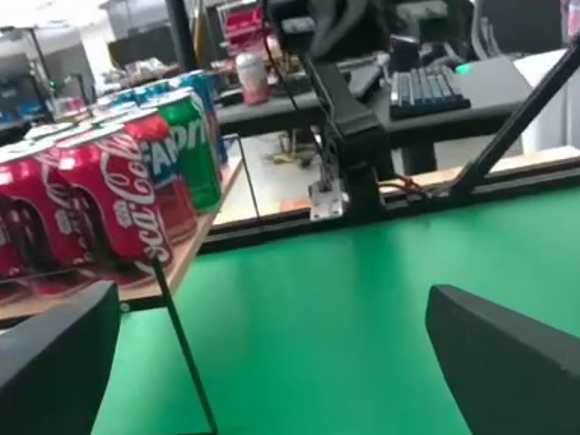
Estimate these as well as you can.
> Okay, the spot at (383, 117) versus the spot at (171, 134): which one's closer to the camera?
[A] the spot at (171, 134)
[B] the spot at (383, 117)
A
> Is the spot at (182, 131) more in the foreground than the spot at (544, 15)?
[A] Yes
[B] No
A
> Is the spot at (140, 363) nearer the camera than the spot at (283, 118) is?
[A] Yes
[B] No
A
